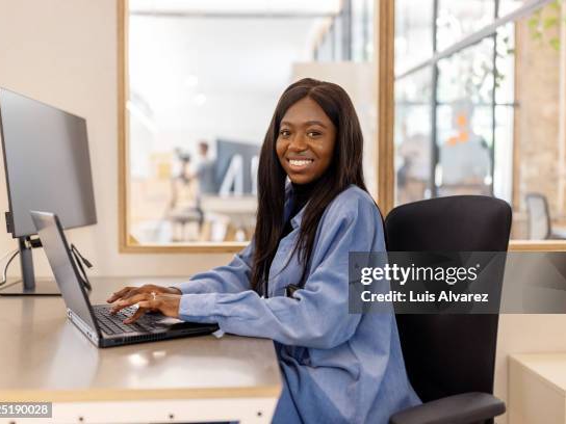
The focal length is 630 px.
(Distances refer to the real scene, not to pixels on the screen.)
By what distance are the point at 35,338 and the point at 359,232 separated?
0.70 m

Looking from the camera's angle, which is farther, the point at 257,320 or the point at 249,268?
the point at 249,268

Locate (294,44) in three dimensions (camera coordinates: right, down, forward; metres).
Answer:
(0.17, -2.45, 9.24)

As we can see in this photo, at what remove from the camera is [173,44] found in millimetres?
8771

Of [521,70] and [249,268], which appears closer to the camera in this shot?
[249,268]

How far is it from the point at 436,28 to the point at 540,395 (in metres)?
3.83

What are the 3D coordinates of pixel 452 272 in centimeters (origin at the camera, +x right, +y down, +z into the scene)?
(40, 14, 148)

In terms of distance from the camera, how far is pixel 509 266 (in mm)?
2399

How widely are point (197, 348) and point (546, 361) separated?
1562 millimetres

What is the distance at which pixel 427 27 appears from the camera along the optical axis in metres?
6.03

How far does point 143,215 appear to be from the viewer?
983 cm

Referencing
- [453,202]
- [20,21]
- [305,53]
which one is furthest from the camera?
[305,53]

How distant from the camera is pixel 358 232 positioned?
1.36 m

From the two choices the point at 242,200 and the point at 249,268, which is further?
the point at 242,200

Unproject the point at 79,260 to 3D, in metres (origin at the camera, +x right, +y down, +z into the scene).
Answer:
(-0.69, 0.16, 2.15)

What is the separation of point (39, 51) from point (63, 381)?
1.62 m

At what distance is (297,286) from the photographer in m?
1.42

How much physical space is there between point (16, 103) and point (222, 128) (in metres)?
12.9

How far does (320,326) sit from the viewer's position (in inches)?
48.9

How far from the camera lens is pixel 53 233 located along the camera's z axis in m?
1.17

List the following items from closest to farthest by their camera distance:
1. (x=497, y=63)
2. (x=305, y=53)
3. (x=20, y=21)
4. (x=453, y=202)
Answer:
1. (x=453, y=202)
2. (x=20, y=21)
3. (x=497, y=63)
4. (x=305, y=53)

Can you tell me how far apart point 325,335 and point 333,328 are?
0.07 feet

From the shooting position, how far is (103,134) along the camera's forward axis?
2.31m
